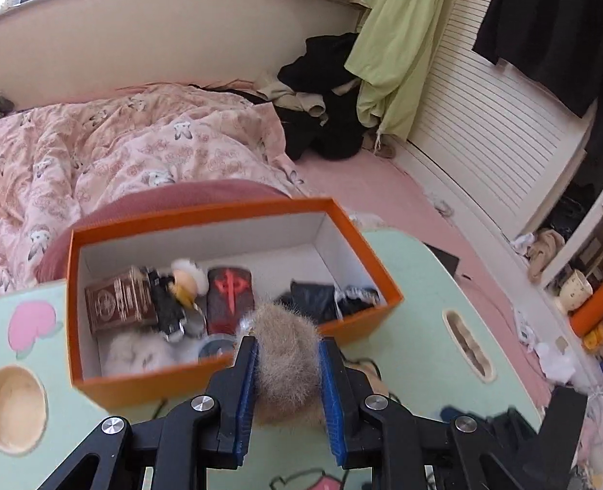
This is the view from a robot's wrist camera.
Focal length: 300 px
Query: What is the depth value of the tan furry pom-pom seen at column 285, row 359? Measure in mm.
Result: 104 mm
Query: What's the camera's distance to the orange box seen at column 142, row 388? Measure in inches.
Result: 5.9 in
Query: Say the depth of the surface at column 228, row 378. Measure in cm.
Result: 8.5 cm
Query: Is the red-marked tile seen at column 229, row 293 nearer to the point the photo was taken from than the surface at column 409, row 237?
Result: yes
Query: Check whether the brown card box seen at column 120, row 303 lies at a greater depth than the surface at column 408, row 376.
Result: no
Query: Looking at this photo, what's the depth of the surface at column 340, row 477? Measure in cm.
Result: 17.1 cm
